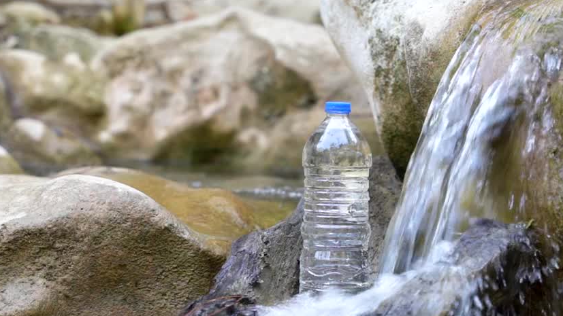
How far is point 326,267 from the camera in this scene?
2.81 metres

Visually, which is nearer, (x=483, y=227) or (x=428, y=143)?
(x=483, y=227)

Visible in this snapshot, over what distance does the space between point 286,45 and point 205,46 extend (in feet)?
2.98

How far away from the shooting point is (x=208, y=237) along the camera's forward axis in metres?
2.93

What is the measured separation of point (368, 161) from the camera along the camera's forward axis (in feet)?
10.6

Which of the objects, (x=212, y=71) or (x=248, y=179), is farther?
(x=212, y=71)

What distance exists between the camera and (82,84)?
7.48 meters

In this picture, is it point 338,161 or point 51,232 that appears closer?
point 51,232

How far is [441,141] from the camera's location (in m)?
2.48

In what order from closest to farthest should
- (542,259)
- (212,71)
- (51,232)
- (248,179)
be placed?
1. (542,259)
2. (51,232)
3. (248,179)
4. (212,71)

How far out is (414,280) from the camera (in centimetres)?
192

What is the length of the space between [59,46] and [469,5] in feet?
18.6

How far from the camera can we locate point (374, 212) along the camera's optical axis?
10.2 ft

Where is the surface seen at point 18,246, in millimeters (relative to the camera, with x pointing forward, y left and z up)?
(2460, 796, -268)

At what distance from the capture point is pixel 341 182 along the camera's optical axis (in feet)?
10.7

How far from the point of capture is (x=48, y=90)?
7.43 meters

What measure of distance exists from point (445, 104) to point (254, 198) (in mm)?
2177

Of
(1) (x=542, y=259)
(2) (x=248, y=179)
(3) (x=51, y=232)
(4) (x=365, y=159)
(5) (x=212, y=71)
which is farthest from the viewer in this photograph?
(5) (x=212, y=71)

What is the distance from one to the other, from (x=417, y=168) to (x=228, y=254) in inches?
28.2

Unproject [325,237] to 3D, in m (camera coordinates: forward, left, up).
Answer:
(2.88, -0.15, -0.28)

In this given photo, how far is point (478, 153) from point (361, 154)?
3.01 ft

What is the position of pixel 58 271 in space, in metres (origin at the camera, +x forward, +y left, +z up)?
(2.50, 0.69, -0.35)

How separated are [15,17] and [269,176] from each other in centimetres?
573
